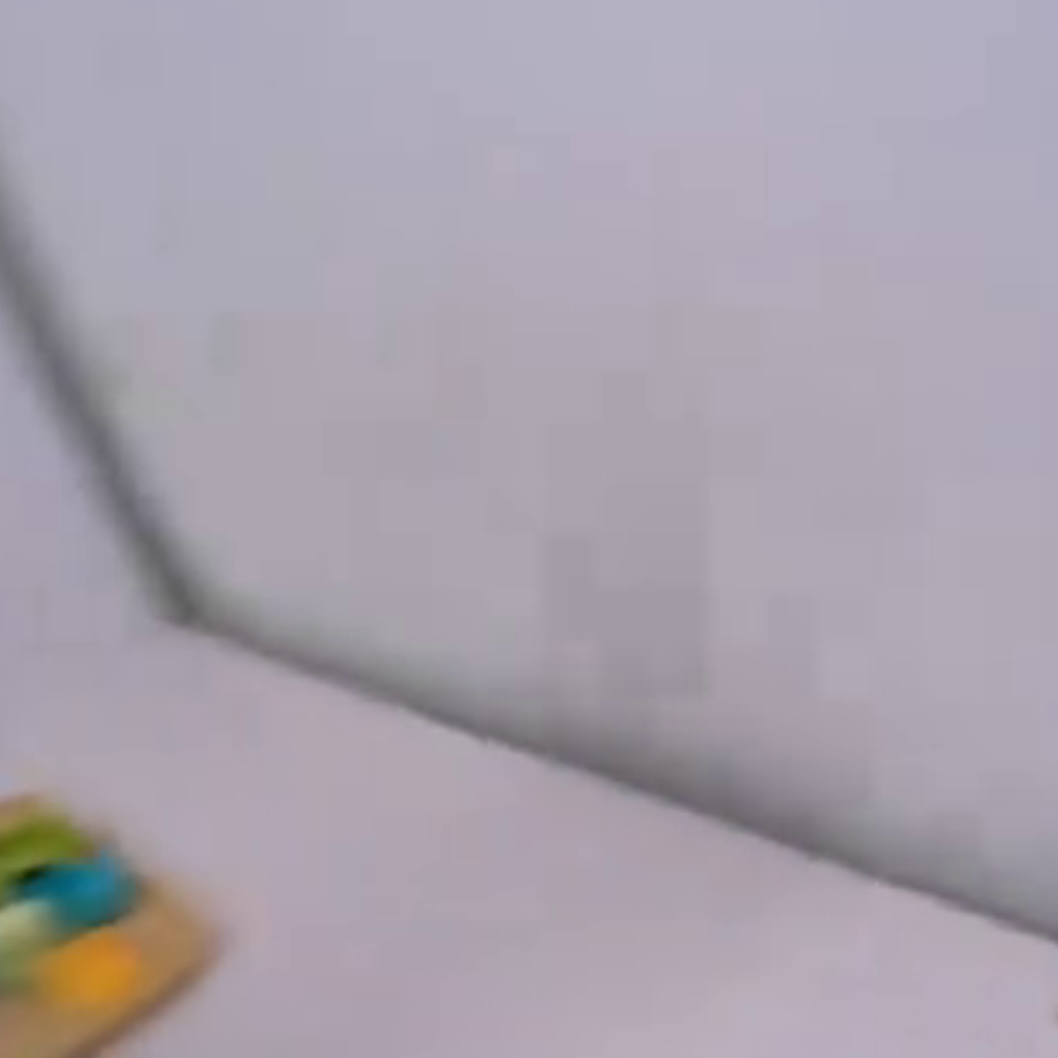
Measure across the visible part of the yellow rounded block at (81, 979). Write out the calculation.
Physical span ≈ 4.1 cm
Opposite edges: (45, 998), (132, 954)
Span in pixels = √((132 - 45)² + (998 - 954)²) = 97 px
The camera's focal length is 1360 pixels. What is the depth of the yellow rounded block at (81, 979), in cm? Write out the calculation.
Depth = focal length · physical span / span in pixels = 1360 · 4.1 / 97 = 57.5 cm
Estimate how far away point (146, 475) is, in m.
0.889
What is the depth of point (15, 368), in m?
0.898
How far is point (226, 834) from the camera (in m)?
0.691
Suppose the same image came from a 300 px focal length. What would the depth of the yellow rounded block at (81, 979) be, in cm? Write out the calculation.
Depth = focal length · physical span / span in pixels = 300 · 4.1 / 97 = 12.7 cm
